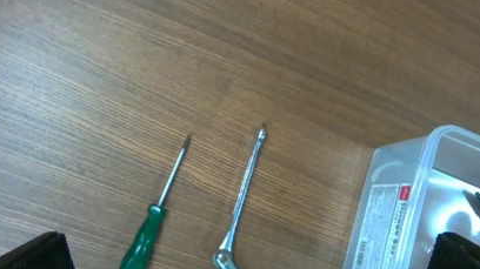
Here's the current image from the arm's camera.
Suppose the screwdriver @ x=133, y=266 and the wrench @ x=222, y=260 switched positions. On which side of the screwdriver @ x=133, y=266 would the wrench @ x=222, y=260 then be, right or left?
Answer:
Left
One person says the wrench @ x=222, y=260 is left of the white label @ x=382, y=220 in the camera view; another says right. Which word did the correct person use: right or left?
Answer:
Left
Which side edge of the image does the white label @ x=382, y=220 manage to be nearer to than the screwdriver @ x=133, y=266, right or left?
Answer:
Right
